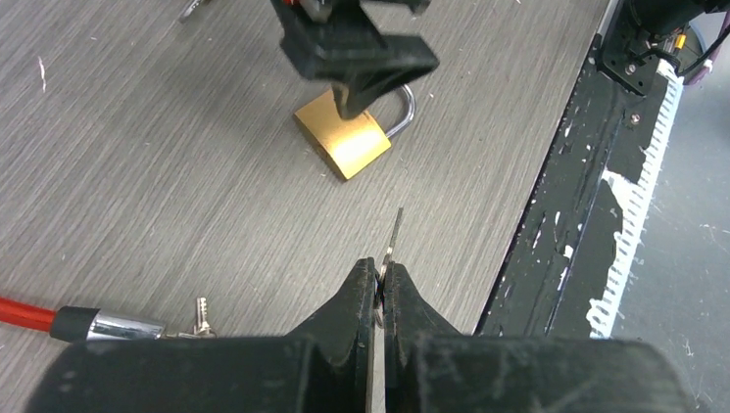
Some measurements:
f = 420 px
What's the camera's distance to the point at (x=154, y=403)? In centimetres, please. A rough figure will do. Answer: The camera is 3 centimetres from the point at (x=154, y=403).
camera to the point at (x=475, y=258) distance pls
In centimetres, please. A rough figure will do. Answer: I'd estimate 36 centimetres.
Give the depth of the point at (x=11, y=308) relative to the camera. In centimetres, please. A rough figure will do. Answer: Somewhere near 26 centimetres.
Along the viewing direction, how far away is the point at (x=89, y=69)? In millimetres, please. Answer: Maybe 311 millimetres.
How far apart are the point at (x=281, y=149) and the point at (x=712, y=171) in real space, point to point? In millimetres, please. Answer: They're about 484 millimetres apart.
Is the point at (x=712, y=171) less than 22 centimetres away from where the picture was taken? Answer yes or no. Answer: no
